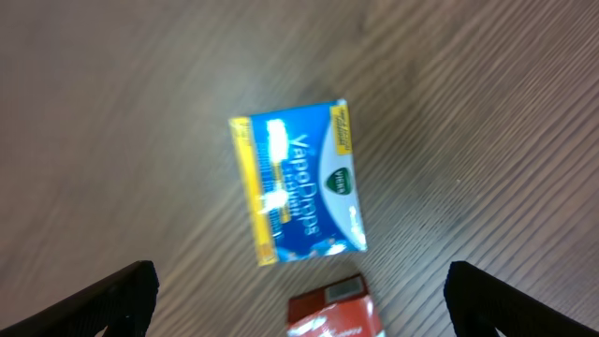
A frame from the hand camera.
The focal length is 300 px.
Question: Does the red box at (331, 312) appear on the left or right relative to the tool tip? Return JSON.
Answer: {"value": "right"}

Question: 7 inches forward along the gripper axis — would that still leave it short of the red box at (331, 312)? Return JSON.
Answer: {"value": false}

